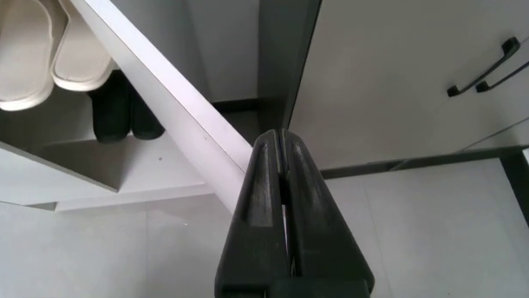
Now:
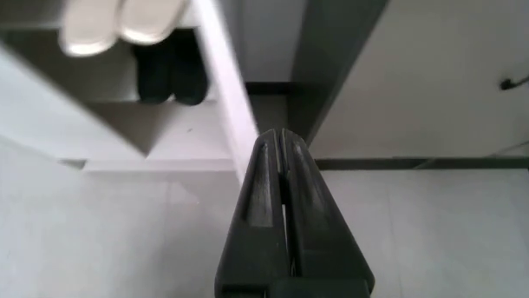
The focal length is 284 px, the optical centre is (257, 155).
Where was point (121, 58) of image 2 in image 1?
[75, 98]
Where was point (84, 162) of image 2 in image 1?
[55, 203]
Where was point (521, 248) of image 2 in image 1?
[502, 236]
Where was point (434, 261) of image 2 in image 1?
[421, 260]
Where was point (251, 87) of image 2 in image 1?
[220, 106]
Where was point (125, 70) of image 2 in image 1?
[80, 110]
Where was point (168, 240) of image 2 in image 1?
[151, 272]
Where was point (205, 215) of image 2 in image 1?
[186, 241]
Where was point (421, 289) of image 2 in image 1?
[410, 290]
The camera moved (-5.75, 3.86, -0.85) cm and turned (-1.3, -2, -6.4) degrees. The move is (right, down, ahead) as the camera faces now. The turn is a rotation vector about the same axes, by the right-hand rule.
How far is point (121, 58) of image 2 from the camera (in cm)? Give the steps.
Same point in image 1: (75, 98)
Lens distortion: small
With the camera's turn undone = (75, 98) rotated by (1.3, 2, 6.4) degrees = (95, 73)
Shift in x = 95 - 121 = -26 px
Pixels from centre = 95 - 257 = -162 px
Depth = (focal length * move right - pixels from centre * move ahead) / shift = (284 * (-5.75) - (-162) * (-0.85)) / (-26) = (-1633 - 137.7) / (-26) = -1770.7 / (-26) = 68.1 cm
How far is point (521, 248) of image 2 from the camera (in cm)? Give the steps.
Same point in image 1: (502, 236)
Lens distortion: small
With the camera's turn undone = (502, 236) rotated by (1.3, 2, 6.4) degrees = (507, 259)
Shift in x = 507 - 521 = -14 px
Pixels from centre = 507 - 257 = 250 px
Depth = (focal length * move right - pixels from centre * move ahead) / shift = (284 * (-5.75) - 250 * (-0.85)) / (-14) = (-1633 - (-212.5)) / (-14) = -1420.5 / (-14) = 101.5 cm
